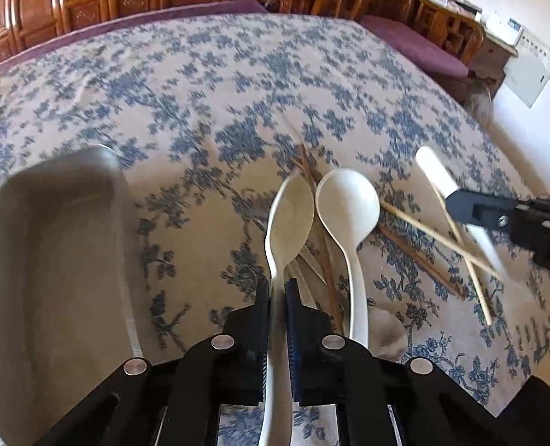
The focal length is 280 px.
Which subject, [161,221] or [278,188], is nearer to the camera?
[161,221]

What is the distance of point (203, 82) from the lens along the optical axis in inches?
12.98

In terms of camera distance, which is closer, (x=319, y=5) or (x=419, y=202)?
(x=419, y=202)

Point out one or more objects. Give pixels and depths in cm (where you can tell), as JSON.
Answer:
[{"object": "grey rectangular tray", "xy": [49, 271], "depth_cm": 17.1}, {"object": "table", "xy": [195, 97], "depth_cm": 30.9}, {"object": "white spoon", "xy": [284, 220]}]

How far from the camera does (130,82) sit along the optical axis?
320mm

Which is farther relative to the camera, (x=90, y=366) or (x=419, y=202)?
(x=419, y=202)

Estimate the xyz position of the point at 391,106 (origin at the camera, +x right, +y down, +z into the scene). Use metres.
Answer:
(0.166, -0.166, 0.356)

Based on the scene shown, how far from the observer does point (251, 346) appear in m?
0.081

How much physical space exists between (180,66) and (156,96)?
0.087 m

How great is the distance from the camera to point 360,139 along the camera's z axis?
11.86 inches

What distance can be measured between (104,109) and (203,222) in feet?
0.716

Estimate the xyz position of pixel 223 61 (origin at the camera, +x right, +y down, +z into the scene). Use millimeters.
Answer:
(-78, -241, 369)

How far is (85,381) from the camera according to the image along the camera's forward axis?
136 mm

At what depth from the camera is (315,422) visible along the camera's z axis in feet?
0.483

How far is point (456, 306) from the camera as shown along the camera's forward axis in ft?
0.661

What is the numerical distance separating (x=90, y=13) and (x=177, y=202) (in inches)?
47.51

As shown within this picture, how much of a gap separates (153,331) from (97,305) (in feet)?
0.160

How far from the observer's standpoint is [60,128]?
0.261m
